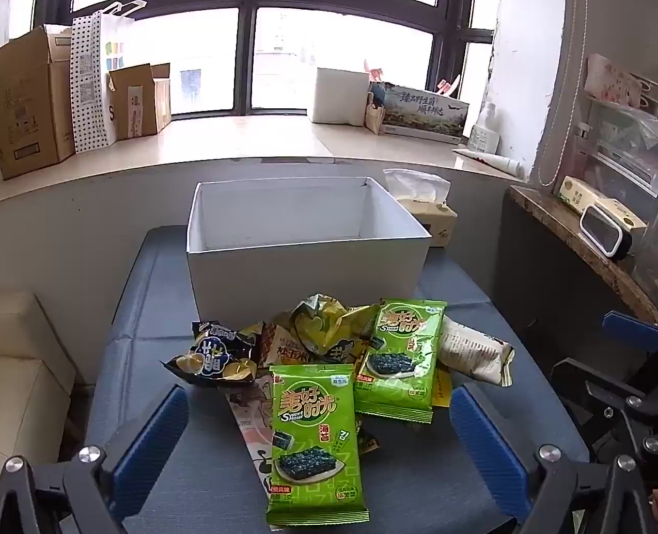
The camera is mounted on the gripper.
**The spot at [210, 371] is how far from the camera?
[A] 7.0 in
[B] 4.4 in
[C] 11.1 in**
[C]

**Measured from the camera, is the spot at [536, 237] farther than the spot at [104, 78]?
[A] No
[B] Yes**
[B]

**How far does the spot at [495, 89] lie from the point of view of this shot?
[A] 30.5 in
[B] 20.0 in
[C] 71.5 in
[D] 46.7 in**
[A]

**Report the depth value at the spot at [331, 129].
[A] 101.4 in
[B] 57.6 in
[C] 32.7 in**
[C]

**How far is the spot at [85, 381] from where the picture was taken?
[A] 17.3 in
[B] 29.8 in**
[B]

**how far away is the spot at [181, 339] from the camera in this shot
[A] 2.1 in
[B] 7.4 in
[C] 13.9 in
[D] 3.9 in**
[C]

